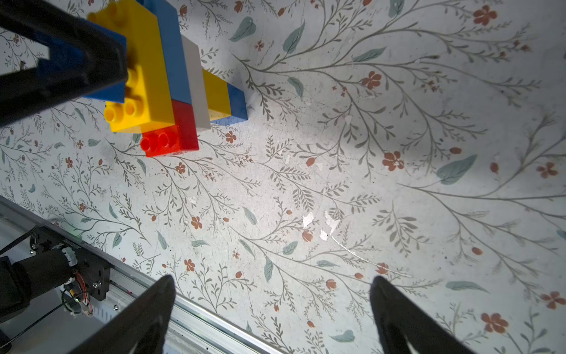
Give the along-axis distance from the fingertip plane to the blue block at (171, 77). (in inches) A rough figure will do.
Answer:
Looks like 3 in.
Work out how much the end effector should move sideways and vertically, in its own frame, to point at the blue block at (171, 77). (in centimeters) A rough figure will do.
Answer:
It's 7 cm to the left and 8 cm up in the gripper's frame.
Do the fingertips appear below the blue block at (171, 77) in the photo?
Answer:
Yes.
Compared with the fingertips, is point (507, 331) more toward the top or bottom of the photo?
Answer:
Point (507, 331) is nearer the bottom of the photo than the fingertips.
